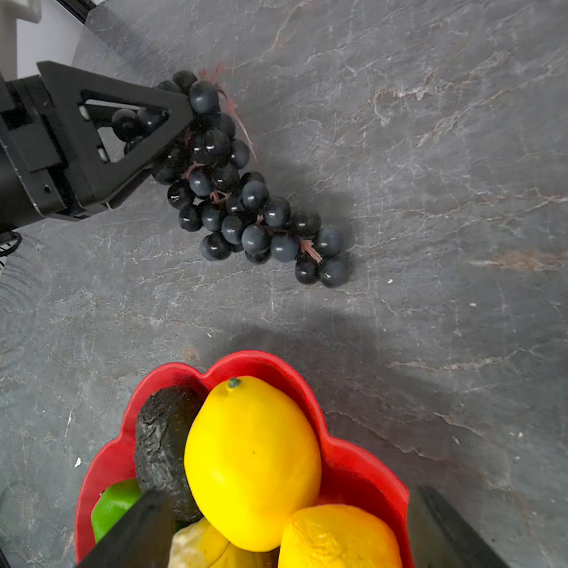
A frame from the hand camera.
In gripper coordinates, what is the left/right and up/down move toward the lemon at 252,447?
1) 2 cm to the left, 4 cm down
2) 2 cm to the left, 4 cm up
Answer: 1
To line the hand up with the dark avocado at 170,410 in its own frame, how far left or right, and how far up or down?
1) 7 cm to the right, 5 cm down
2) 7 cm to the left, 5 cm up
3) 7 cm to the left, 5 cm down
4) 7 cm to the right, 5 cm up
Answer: 3
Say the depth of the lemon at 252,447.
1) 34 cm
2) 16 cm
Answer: 2
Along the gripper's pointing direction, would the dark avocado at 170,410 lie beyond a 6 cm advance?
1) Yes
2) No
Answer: 1
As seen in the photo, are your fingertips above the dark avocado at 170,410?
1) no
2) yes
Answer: 1
